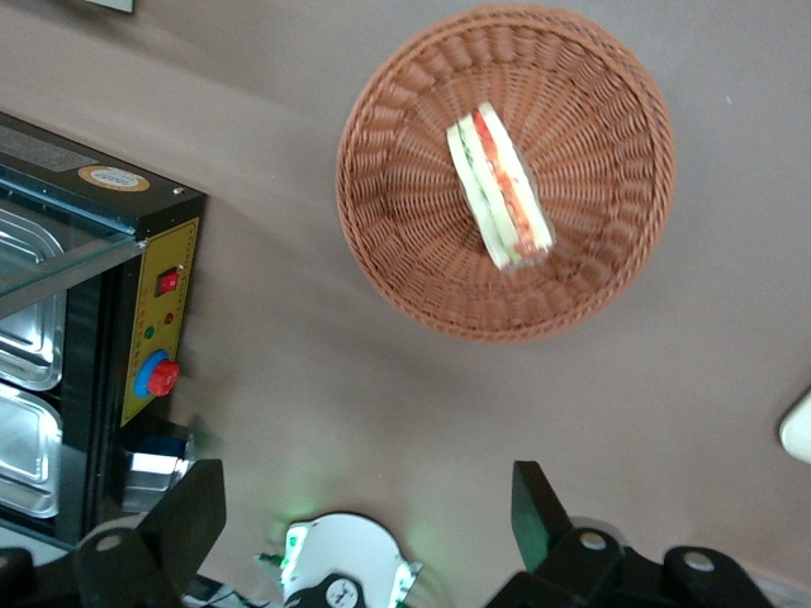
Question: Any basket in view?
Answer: yep

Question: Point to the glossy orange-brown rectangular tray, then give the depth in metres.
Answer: I can't tell, because I don't see any glossy orange-brown rectangular tray.

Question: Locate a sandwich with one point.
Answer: 499,191

